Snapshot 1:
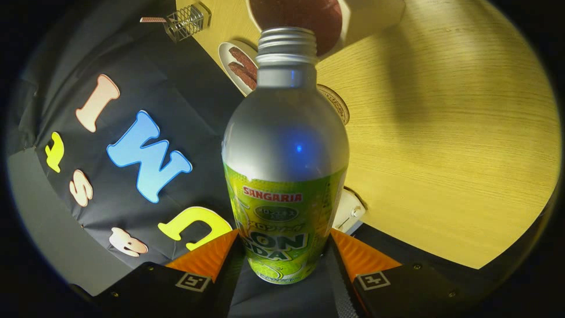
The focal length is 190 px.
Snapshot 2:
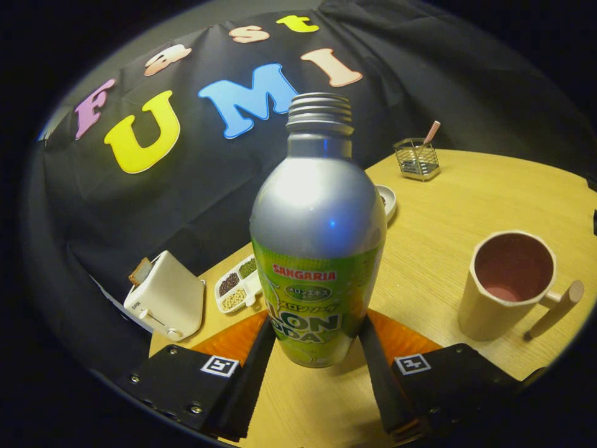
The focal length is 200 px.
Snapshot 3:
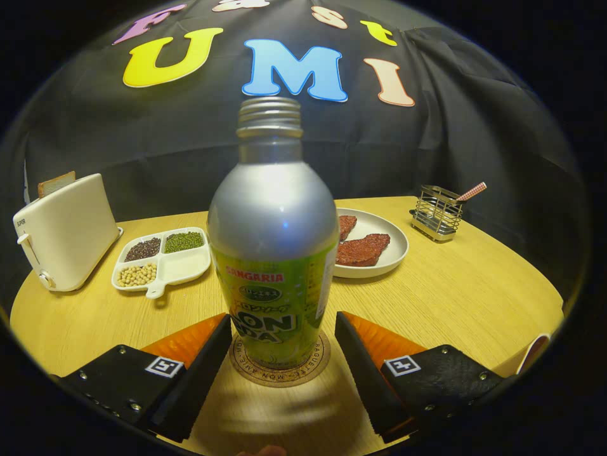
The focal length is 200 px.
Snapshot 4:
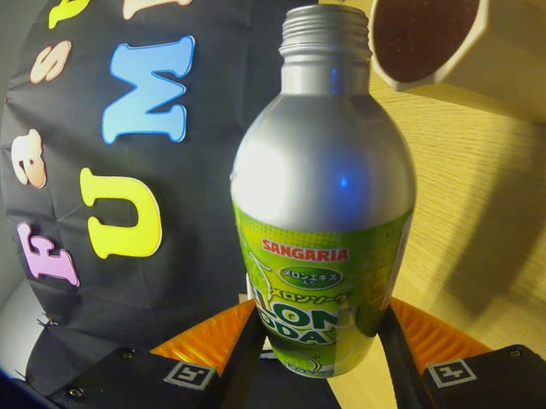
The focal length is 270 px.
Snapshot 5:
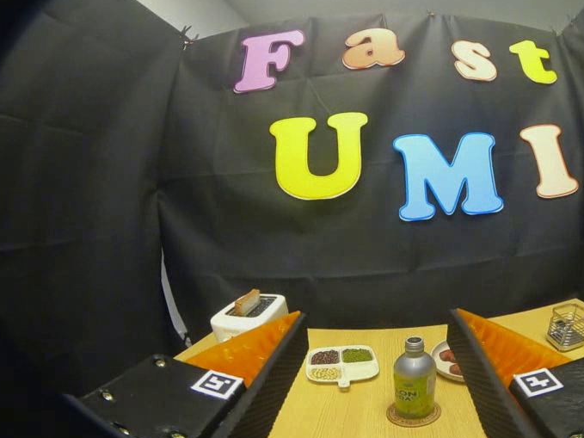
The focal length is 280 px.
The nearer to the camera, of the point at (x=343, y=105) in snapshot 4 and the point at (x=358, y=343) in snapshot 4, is the point at (x=343, y=105) in snapshot 4.
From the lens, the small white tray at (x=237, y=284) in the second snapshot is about 366 millimetres away.
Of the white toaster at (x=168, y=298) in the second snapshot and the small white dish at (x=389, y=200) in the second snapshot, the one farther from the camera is the small white dish.
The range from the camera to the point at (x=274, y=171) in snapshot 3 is 72 millimetres.
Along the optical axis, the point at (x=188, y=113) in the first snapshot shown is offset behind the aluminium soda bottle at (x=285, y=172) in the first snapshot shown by 570 millimetres.
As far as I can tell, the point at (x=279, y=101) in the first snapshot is 73 millimetres from the camera.
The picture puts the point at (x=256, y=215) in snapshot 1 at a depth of 87 millimetres.
